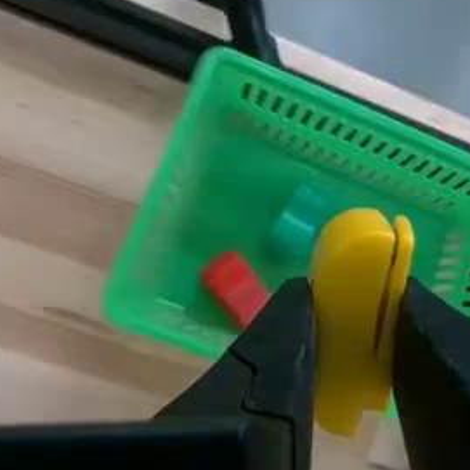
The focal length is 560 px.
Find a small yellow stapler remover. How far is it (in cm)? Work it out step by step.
Location: (356, 287)
Opposite edges: (335, 434), (370, 208)
Apparent size = √((370 - 335)² + (434 - 208)²) = 229 px
Physical size ≈ 4.5 cm
Distance from the camera = focal length · physical size / apparent size = 560 · 4.5 / 229 = 11.0 cm
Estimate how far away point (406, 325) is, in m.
0.09
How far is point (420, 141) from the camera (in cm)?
23.5
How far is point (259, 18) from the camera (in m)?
0.27
